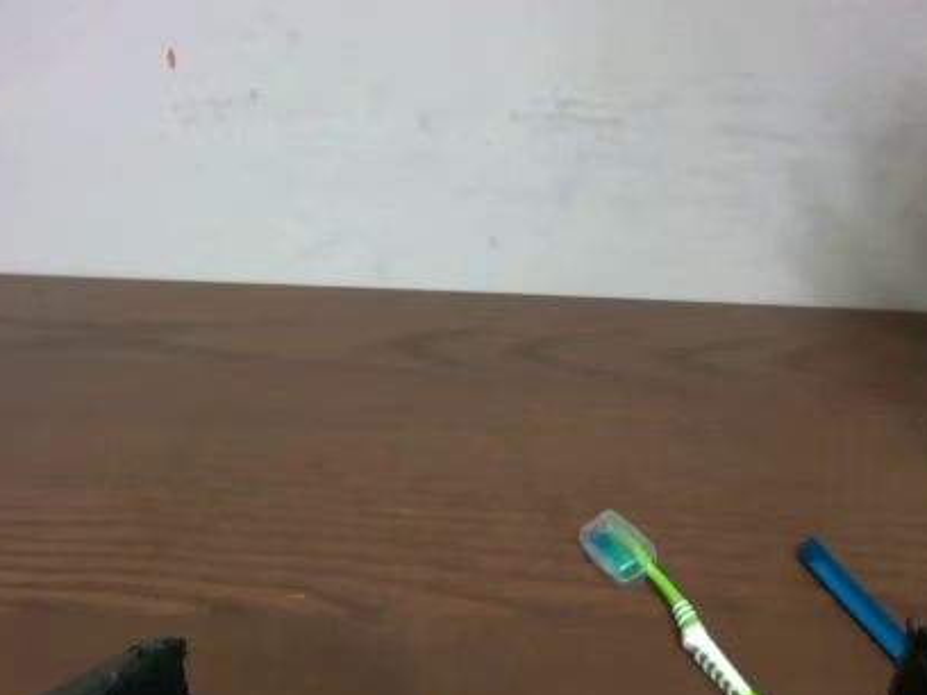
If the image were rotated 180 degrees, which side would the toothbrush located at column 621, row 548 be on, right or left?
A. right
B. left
B.

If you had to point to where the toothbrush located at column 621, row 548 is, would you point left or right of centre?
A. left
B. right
B.

